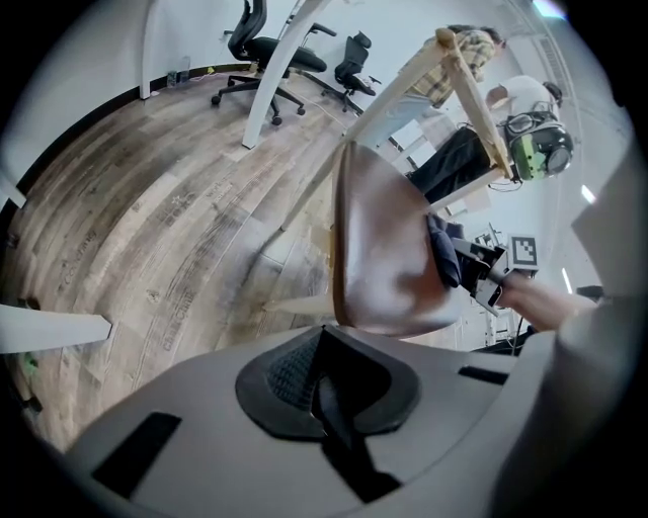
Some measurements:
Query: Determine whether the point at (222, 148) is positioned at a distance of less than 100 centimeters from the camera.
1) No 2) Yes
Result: 2)
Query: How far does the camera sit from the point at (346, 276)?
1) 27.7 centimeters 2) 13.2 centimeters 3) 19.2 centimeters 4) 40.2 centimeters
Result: 2)
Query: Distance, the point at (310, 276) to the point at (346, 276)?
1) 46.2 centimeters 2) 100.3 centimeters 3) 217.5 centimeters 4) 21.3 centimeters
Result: 1)
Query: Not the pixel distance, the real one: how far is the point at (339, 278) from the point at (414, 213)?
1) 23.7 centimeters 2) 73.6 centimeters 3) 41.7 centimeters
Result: 1)
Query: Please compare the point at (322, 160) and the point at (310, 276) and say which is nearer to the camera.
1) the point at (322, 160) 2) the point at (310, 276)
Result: 2)
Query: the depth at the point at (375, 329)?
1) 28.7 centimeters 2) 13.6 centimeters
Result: 2)
